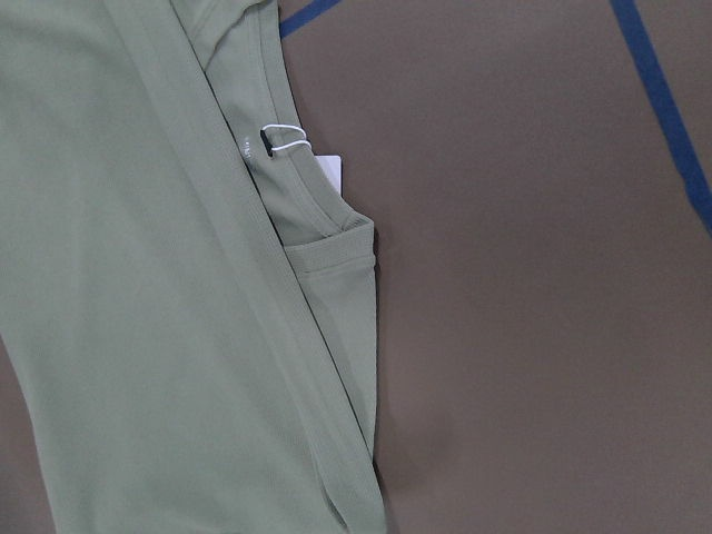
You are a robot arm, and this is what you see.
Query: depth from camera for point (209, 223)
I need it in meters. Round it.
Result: around 0.36 meters
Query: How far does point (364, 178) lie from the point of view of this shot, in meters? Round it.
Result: around 0.32 meters
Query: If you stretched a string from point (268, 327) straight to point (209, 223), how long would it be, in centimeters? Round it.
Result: around 8 centimeters
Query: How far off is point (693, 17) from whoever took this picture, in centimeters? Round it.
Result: around 25 centimeters
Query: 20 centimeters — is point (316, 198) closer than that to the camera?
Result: nope
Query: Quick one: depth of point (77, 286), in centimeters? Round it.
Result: around 41 centimeters
